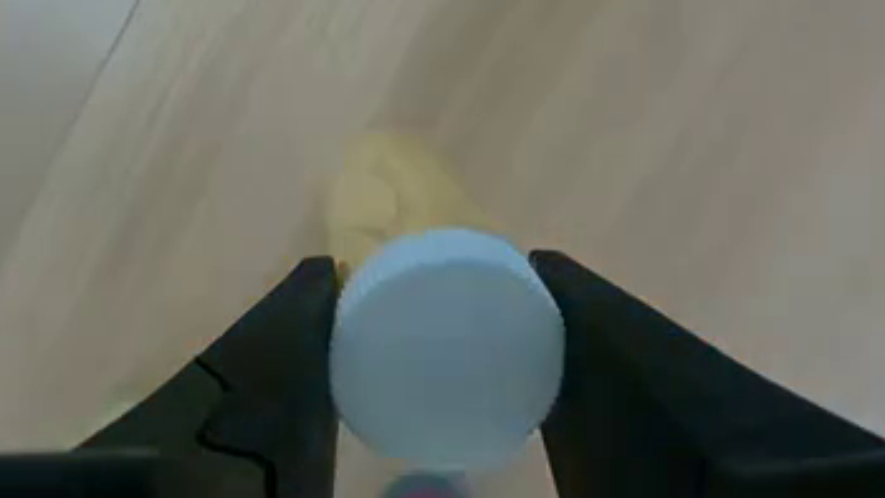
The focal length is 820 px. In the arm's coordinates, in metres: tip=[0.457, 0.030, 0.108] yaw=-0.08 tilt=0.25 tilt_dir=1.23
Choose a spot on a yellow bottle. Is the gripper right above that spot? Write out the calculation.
Yellow bottle: at (448, 350)
Going straight down, the gripper lands at: (427, 294)
Error right in the image ≈ -0.001 m
Error up in the image ≈ 0.001 m
Image right, in the arm's axes = (cos(yaw), sin(yaw)) = (cos(-0.08), sin(-0.08)) = (0.997, -0.080)
Image up, in the arm's axes = (-sin(yaw), cos(yaw)) = (0.080, 0.997)
Move = error right × image right + error up × image up = -0.001 × (0.997, -0.080) + 0.001 × (0.080, 0.997) = (-0.001, 0.001) m
New position = tip + move = (0.457, 0.030) + (-0.001, 0.001) = (0.456, 0.031) m
Length of the move = √((-0.001)² + 0.001²) = 0.001 m
Lined up (within 0.02 m)? 0.001 < 0.02, so yes
